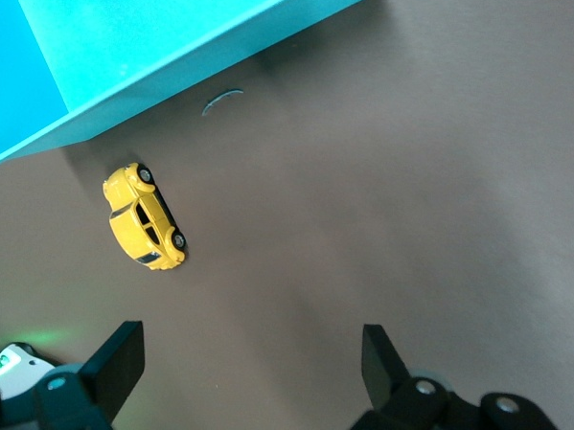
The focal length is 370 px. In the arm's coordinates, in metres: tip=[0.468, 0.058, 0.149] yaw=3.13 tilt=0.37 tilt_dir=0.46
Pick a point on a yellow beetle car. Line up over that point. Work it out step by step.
Yellow beetle car: at (143, 224)
Going straight down, the gripper lands at: (325, 233)
Offset right in the image ~ -0.161 m
Offset up in the image ~ 0.002 m
Image right, in the arm's axes = (cos(yaw), sin(yaw)) = (cos(3.13), sin(3.13)) = (-1.000, 0.012)
Image up, in the arm's axes = (-sin(yaw), cos(yaw)) = (-0.012, -1.000)
Move = offset right * image right + offset up * image up = -0.161 * (-1.000, 0.012) + 0.002 * (-0.012, -1.000) = (0.161, -0.004) m
New position = tip + move = (0.468, 0.058) + (0.161, -0.004) = (0.629, 0.054) m
Distance to move = sqrt(0.161**2 + (-0.004)**2) = 0.161 m
Lined up before the move (within 0.02 m)? 0.161 >= 0.02, so no
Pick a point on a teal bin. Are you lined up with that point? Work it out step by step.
Teal bin: at (75, 51)
Going straight down, the gripper lands at: (325, 233)
Offset right in the image ~ -0.235 m
Offset up in the image ~ 0.156 m
Image right, in the arm's axes = (cos(yaw), sin(yaw)) = (cos(3.13), sin(3.13)) = (-1.000, 0.012)
Image up, in the arm's axes = (-sin(yaw), cos(yaw)) = (-0.012, -1.000)
Move = offset right * image right + offset up * image up = -0.235 * (-1.000, 0.012) + 0.156 * (-0.012, -1.000) = (0.233, -0.159) m
New position = tip + move = (0.468, 0.058) + (0.233, -0.159) = (0.701, -0.101) m
Distance to move = sqrt(0.233**2 + (-0.159)**2) = 0.282 m
Lined up (within 0.02 m)? 0.282 >= 0.02, so no
